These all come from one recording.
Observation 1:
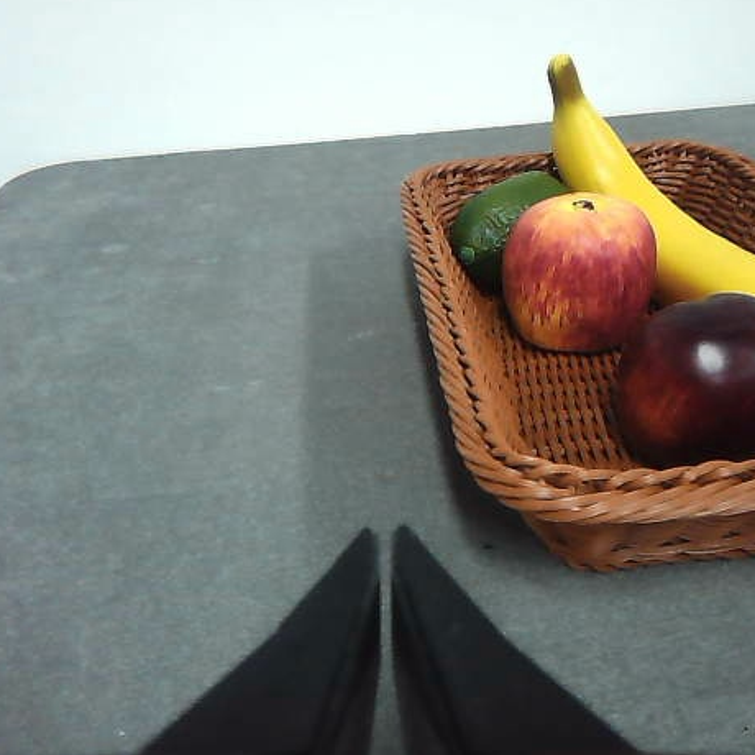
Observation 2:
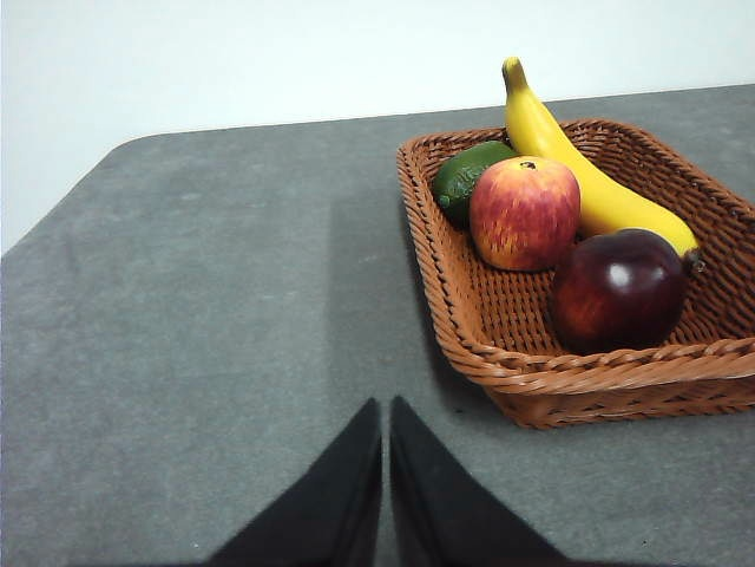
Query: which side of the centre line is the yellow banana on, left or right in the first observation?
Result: right
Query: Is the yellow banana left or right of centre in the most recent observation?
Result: right
